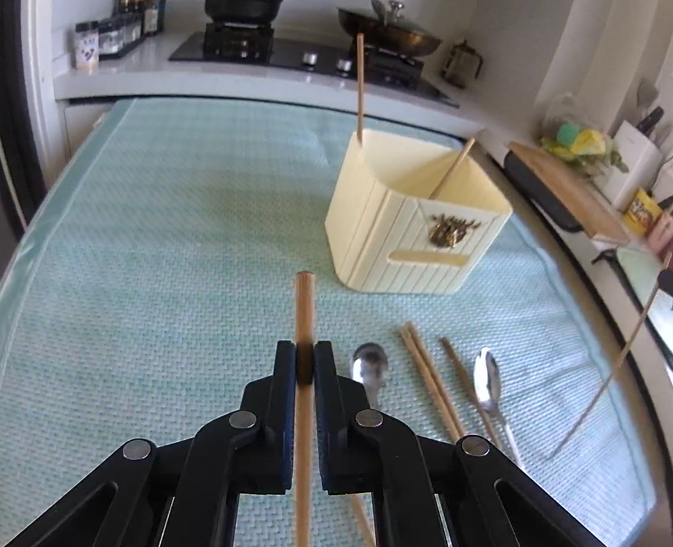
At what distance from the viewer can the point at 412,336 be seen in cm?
32.7

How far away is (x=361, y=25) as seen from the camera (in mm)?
732

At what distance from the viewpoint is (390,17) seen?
2.412ft

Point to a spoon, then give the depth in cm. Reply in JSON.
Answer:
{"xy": [369, 360], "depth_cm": 27.9}

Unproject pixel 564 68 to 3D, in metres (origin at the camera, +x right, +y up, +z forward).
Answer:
(0.723, 0.610, 0.738)

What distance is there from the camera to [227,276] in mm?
327

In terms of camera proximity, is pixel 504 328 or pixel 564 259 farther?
pixel 564 259

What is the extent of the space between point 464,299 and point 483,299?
31 mm

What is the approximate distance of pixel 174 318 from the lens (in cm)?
27.9

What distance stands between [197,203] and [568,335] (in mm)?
535

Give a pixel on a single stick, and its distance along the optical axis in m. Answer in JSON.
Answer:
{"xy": [457, 360], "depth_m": 0.326}

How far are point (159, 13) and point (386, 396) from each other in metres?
1.172

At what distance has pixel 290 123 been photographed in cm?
59.1

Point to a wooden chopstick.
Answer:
(304, 319)

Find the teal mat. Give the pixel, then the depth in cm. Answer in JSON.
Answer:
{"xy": [148, 285], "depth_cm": 29.2}

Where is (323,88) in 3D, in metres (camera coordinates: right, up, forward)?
(-0.018, 0.381, 0.636)

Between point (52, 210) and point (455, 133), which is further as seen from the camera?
point (455, 133)

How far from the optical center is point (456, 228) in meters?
0.305

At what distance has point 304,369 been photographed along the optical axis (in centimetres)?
12.1

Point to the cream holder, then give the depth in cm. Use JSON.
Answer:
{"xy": [393, 241], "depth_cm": 30.8}

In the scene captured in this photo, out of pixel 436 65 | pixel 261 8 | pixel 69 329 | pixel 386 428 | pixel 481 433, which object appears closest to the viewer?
pixel 386 428

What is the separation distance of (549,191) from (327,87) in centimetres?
50.7
